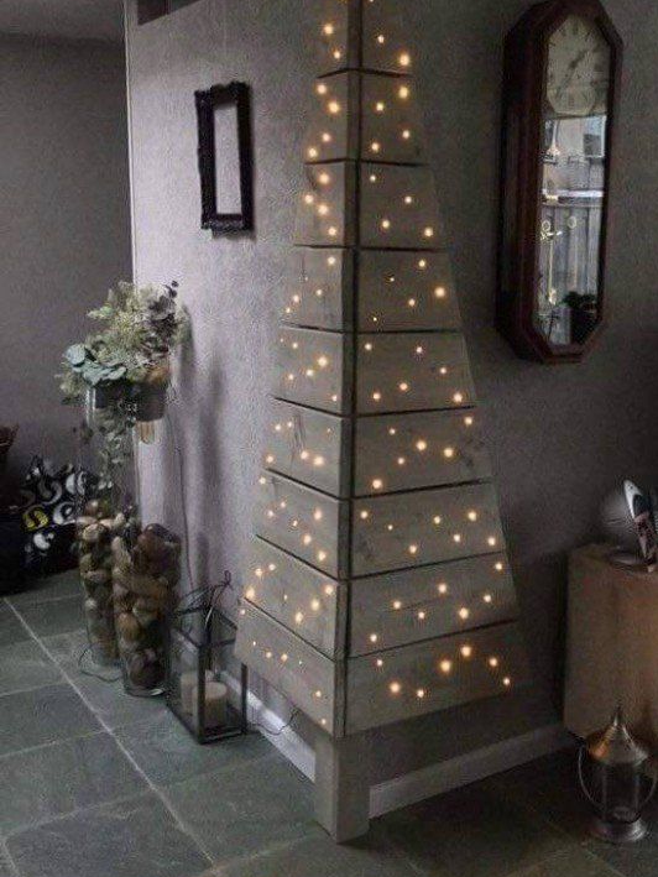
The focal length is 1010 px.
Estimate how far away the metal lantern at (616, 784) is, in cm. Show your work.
Edge pixels: (603, 728), (641, 840)
Physical size ~ 29.4 cm
Size in pixels = sqrt((641 - 603)**2 + (840 - 728)**2) = 118 px
Depth = focal length * physical size / size in pixels = 1010 * 29.4 / 118 = 251.6 cm
